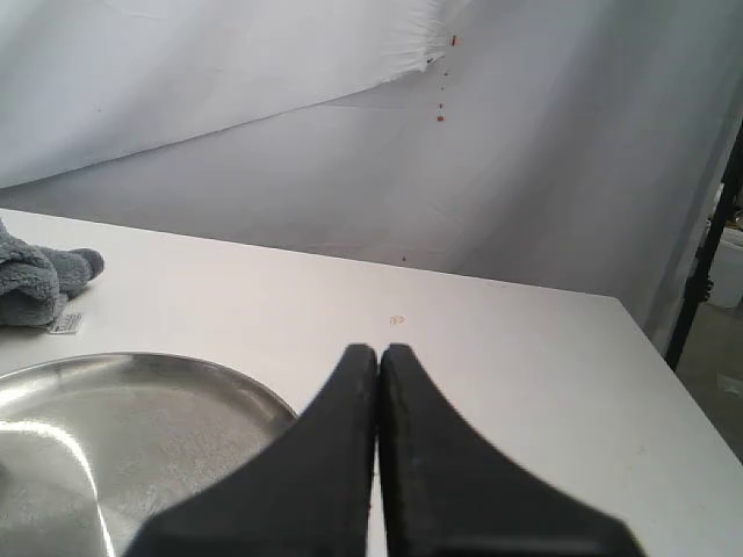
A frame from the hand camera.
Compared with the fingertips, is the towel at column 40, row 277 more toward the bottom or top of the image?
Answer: Top.
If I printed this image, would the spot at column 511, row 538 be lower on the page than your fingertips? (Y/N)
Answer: Y.
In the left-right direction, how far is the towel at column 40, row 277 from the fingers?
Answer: 25.2 cm to the left.
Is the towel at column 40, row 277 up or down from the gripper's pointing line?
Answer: Down.
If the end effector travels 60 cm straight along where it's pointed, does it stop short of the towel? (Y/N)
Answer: N.
